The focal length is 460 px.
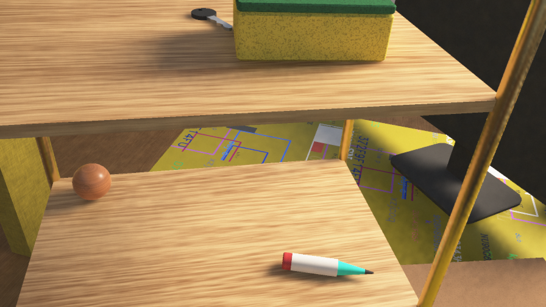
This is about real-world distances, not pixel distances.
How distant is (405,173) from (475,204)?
14.2 centimetres

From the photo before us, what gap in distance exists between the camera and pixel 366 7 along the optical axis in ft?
0.990

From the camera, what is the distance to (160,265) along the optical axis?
43.6 cm

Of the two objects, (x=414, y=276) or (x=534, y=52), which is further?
(x=414, y=276)

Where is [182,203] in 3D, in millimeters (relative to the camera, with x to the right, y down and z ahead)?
(-100, 55, 509)

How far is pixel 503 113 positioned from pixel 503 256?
1.883 ft

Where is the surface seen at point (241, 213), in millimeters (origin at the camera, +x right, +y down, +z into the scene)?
(-35, 65, 501)

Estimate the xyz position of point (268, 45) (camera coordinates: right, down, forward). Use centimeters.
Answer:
(-0.3, -7.2, 31.0)

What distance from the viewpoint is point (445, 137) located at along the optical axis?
1.067 m

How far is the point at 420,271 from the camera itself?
2.164ft

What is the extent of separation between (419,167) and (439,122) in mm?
99

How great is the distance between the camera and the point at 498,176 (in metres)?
0.954

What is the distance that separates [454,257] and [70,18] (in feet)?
2.199

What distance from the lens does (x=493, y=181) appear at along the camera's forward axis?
923 mm

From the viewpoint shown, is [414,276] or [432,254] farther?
[432,254]

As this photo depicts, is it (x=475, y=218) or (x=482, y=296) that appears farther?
(x=475, y=218)

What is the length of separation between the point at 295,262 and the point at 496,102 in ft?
0.749

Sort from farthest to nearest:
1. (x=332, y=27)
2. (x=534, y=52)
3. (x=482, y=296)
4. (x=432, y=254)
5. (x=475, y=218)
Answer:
(x=475, y=218), (x=432, y=254), (x=482, y=296), (x=332, y=27), (x=534, y=52)

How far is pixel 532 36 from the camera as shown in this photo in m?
0.260

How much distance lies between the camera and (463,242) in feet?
2.600

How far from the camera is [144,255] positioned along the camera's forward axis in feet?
1.460

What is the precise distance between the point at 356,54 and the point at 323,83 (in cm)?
4.3

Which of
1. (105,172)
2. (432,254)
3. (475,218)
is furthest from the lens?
(475,218)
